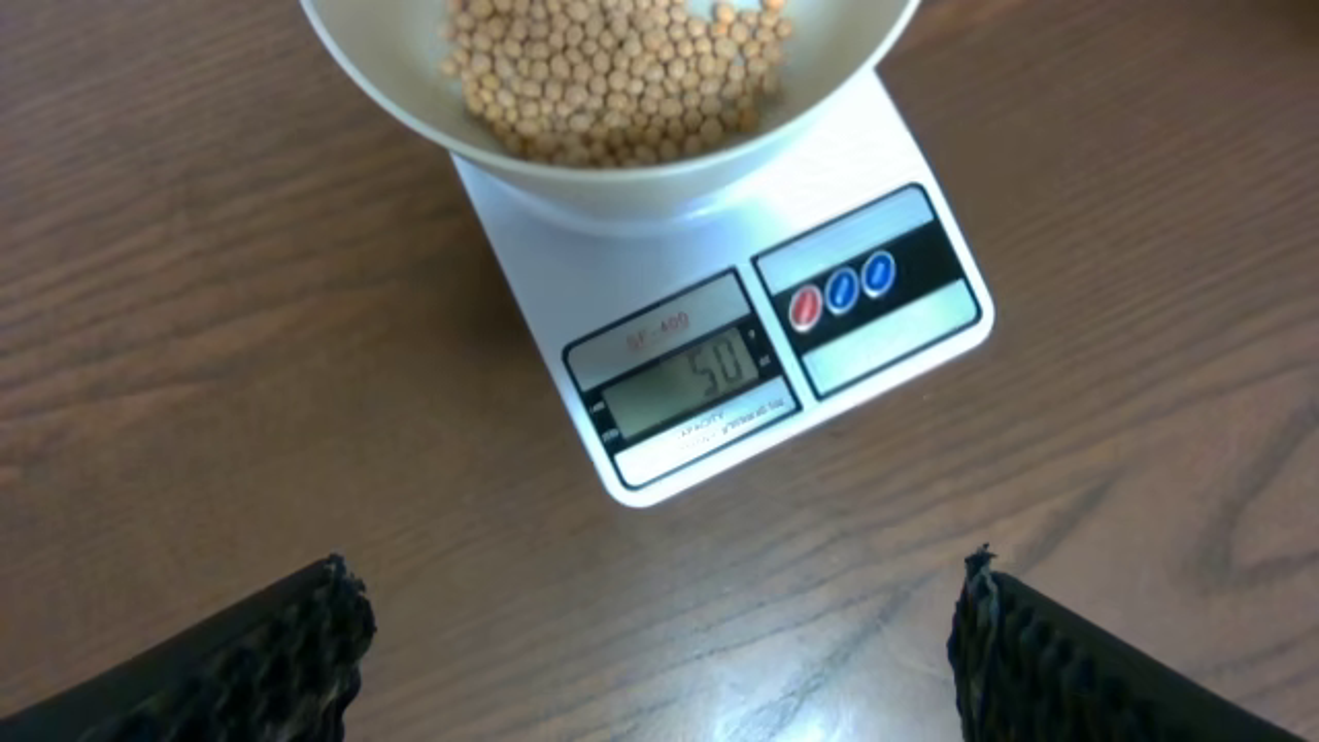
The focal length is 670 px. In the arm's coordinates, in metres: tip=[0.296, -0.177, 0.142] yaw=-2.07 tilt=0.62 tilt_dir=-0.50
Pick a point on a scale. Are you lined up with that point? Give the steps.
Scale: at (738, 318)
Spot straight below the gripper: (661, 533)
Gap right in the picture ~ 0.027 m
Gap up in the picture ~ 0.074 m
Picture right, in the arm's axes = (cos(yaw), sin(yaw)) = (cos(-2.07), sin(-2.07)) = (-0.479, -0.878)
Picture up, in the arm's axes = (-sin(yaw), cos(yaw)) = (0.878, -0.479)
Move = gap right * picture right + gap up * picture up = 0.027 * (-0.479, -0.878) + 0.074 * (0.878, -0.479) = (0.052, -0.059) m
New position = tip + move = (0.296, -0.177) + (0.052, -0.059) = (0.348, -0.236) m
Distance to move = sqrt(0.052**2 + (-0.059)**2) = 0.079 m
Lined up (within 0.02 m)? 0.079 >= 0.02, so no
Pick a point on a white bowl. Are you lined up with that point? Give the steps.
White bowl: at (378, 34)
Spot straight below the gripper: (661, 533)
Gap right in the picture ~ -0.082 m
Gap up in the picture ~ 0.143 m
Picture right, in the arm's axes = (cos(yaw), sin(yaw)) = (cos(-2.07), sin(-2.07)) = (-0.479, -0.878)
Picture up, in the arm's axes = (-sin(yaw), cos(yaw)) = (0.878, -0.479)
Move = gap right * picture right + gap up * picture up = -0.082 * (-0.479, -0.878) + 0.143 * (0.878, -0.479) = (0.165, 0.003) m
New position = tip + move = (0.296, -0.177) + (0.165, 0.003) = (0.461, -0.174) m
Distance to move = sqrt(0.165**2 + 0.003**2) = 0.165 m
Lined up (within 0.02 m)? 0.165 >= 0.02, so no
